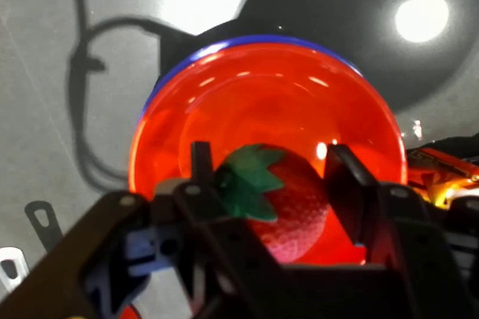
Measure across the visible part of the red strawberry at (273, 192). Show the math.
Actual size ≈ 4.5 cm
Endpoints: (231, 153), (319, 235)
Size in the image = √((319 − 231)² + (235 − 153)²) = 120 px
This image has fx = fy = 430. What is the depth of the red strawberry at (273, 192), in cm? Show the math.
Distance from the camera = focal length × actual size / size in the image = 430 × 4.5 / 120 = 16.1 cm
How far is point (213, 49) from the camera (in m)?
0.217
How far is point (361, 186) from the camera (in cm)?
13.3
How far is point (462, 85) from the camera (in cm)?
25.2
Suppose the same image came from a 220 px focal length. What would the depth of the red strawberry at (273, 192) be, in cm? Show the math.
Distance from the camera = focal length × actual size / size in the image = 220 × 4.5 / 120 = 8.2 cm
